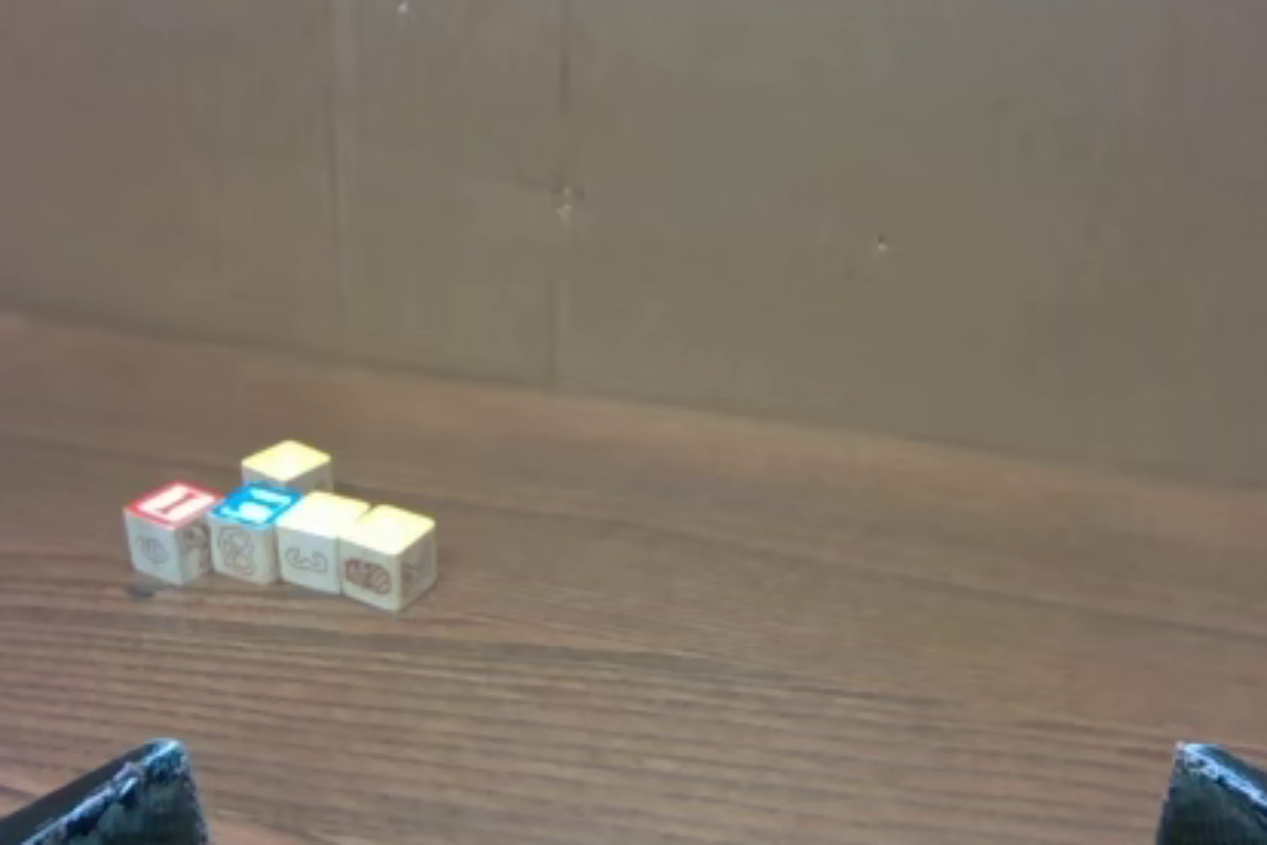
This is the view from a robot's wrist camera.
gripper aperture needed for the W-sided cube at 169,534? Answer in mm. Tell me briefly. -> The true width of the W-sided cube at 169,534 is 34 millimetres.
